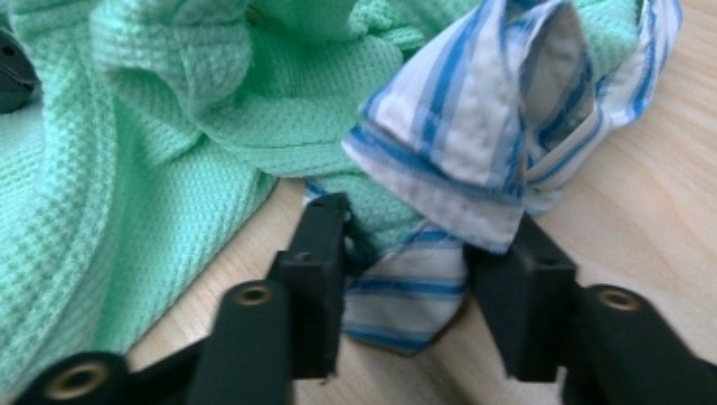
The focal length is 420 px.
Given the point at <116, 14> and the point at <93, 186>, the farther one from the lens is the point at <93, 186>.
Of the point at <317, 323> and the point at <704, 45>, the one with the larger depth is the point at <704, 45>.
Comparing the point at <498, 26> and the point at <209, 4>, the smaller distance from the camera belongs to the point at <498, 26>.
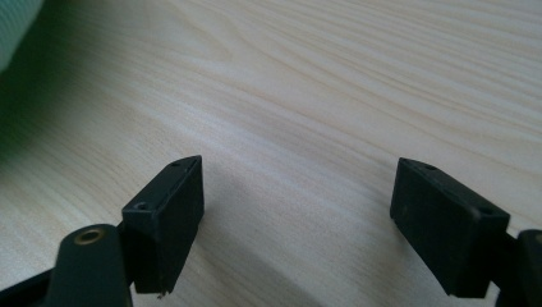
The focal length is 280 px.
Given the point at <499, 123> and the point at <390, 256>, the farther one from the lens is the point at <499, 123>.
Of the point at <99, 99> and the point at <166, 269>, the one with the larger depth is the point at <99, 99>.
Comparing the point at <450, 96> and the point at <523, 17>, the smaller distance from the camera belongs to the point at <450, 96>.
